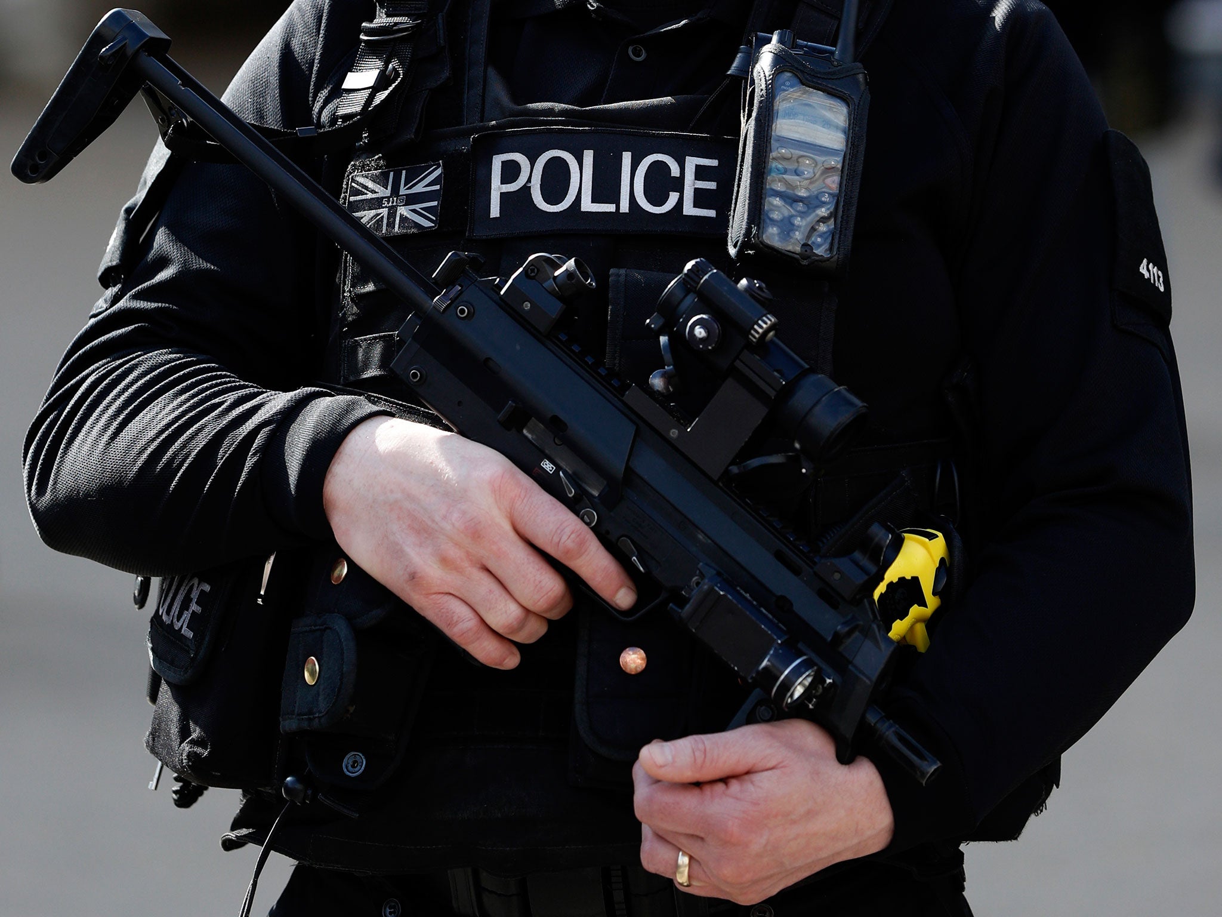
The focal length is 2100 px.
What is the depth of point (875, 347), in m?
1.176
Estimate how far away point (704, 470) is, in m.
1.134
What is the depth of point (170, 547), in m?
1.180
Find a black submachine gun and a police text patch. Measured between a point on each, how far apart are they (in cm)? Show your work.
Black submachine gun: at (592, 414), depth ≈ 114.6 cm
Police text patch: at (600, 182), depth ≈ 118.4 cm
Difference across the image ≈ 13.1 cm
Depth difference = 118.4 - 114.6 = 3.8 cm
Total distance = √(difference across the image² + depth difference²) = √(13.1² + 3.8²) = 13.6 cm
